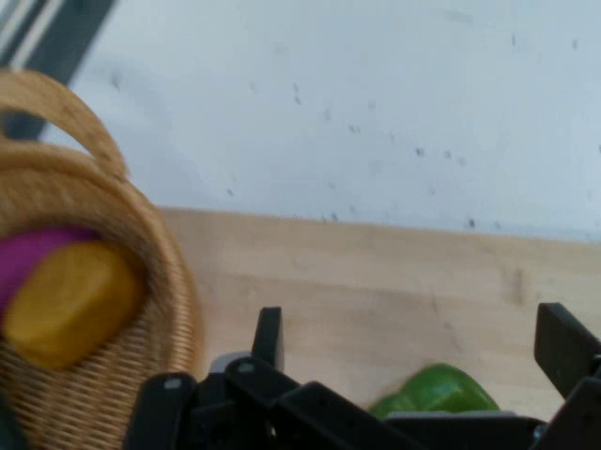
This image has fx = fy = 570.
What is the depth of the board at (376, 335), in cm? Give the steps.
True span: about 11.2 cm
Endpoints: (371, 401), (386, 228)
Span in pixels = sqrt((386 - 371)^2 + (401 - 228)^2) = 174 px
Distance = focal length * true span / span in pixels = 570 * 11.2 / 174 = 36.7 cm
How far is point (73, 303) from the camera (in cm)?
34.6
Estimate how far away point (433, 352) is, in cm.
34.8
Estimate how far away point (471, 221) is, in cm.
38.7
